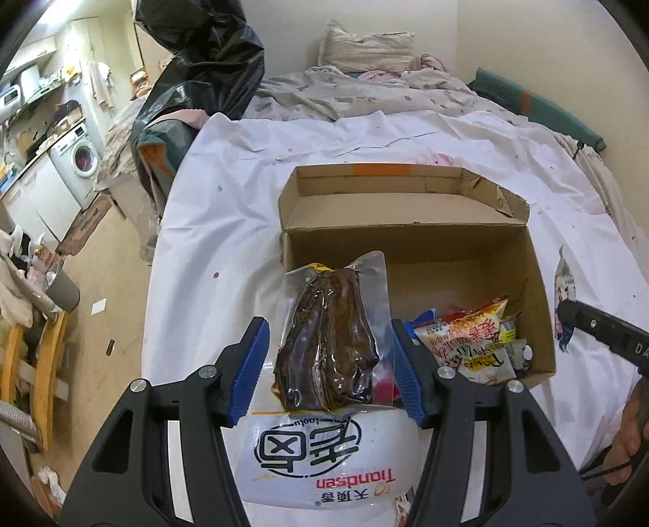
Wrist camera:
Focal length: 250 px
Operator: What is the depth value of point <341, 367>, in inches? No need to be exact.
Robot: 4
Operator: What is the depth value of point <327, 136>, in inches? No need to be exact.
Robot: 26
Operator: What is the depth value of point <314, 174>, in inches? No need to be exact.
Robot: 15
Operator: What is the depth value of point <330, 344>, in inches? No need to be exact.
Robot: 5
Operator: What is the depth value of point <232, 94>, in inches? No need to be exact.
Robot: 21
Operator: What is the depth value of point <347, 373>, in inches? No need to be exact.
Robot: 4
